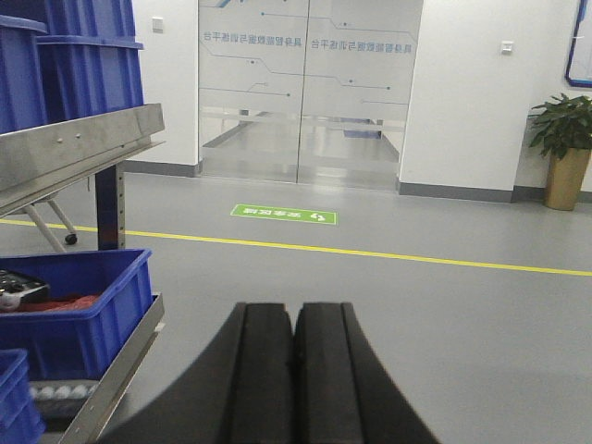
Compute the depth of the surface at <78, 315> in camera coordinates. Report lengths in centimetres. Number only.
96.0
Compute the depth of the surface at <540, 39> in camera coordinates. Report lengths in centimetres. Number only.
378.3
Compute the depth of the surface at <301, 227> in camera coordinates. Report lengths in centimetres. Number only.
315.5
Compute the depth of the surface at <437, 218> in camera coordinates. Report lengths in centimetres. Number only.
354.1
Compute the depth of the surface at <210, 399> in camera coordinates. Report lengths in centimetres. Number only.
8.4
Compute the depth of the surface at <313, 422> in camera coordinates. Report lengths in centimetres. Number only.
8.1
